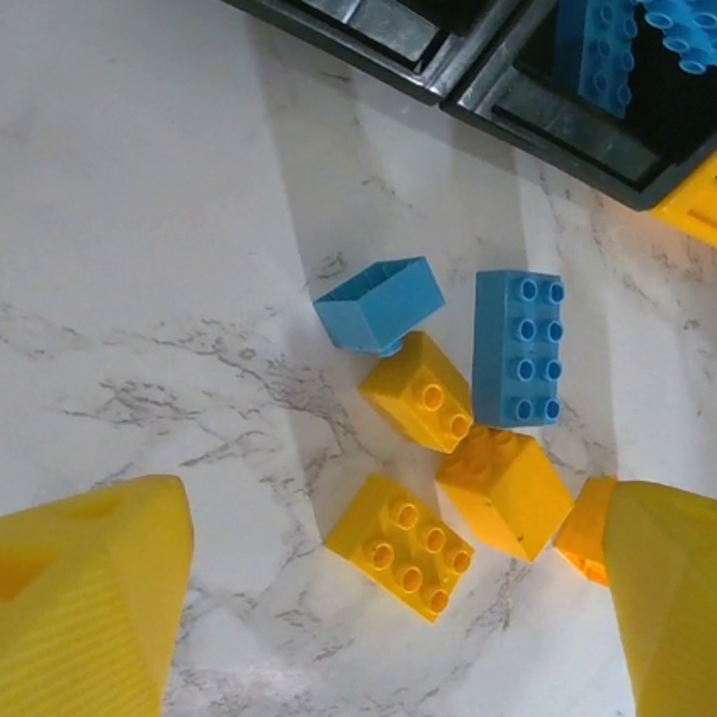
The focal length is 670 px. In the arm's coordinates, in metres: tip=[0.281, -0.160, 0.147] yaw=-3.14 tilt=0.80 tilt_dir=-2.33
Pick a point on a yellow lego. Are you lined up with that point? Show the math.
Yellow lego: at (388, 534)
Going straight down, the gripper lands at: (146, 411)
Offset right in the picture ≈ 0.078 m
Offset up in the picture ≈ -0.046 m
Picture right, in the arm's axes = (cos(yaw), sin(yaw)) = (cos(-3.14), sin(-3.14)) = (-1.000, -0.002)
Picture up, in the arm's axes = (-sin(yaw), cos(yaw)) = (0.002, -1.000)
Move = offset right × picture right + offset up × picture up = 0.078 × (-1.000, -0.002) + (-0.046) × (0.002, -1.000) = (-0.078, 0.046) m
Goal = tip + move = (0.281, -0.160) + (-0.078, 0.046) = (0.203, -0.114) m
Length of the move = √((-0.078)² + 0.046²) = 0.091 m
Lined up (within 0.02 m)? 0.091 ≥ 0.02, so no
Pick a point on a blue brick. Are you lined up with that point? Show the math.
Blue brick: at (595, 24)
Going straight down, the gripper lands at: (146, 411)
Offset right in the picture ≈ 0.182 m
Offset up in the picture ≈ 0.163 m
Picture right, in the arm's axes = (cos(yaw), sin(yaw)) = (cos(-3.14), sin(-3.14)) = (-1.000, -0.002)
Picture up, in the arm's axes = (-sin(yaw), cos(yaw)) = (0.002, -1.000)
Move = offset right × picture right + offset up × picture up = 0.182 × (-1.000, -0.002) + 0.163 × (0.002, -1.000) = (-0.182, -0.163) m
Goal = tip + move = (0.281, -0.160) + (-0.182, -0.163) = (0.099, -0.323) m
Length of the move = √((-0.182)² + (-0.163)²) = 0.244 m
Lined up (within 0.02 m)? 0.244 ≥ 0.02, so no
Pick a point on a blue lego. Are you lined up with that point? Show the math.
Blue lego: at (517, 316)
Going straight down, the gripper lands at: (146, 411)
Offset right in the picture ≈ 0.138 m
Offset up in the picture ≈ 0.032 m
Picture right, in the arm's axes = (cos(yaw), sin(yaw)) = (cos(-3.14), sin(-3.14)) = (-1.000, -0.002)
Picture up, in the arm's axes = (-sin(yaw), cos(yaw)) = (0.002, -1.000)
Move = offset right × picture right + offset up × picture up = 0.138 × (-1.000, -0.002) + 0.032 × (0.002, -1.000) = (-0.138, -0.032) m
Goal = tip + move = (0.281, -0.160) + (-0.138, -0.032) = (0.143, -0.192) m
Length of the move = √((-0.138)² + (-0.032)²) = 0.142 m
Lined up (within 0.02 m)? 0.142 ≥ 0.02, so no
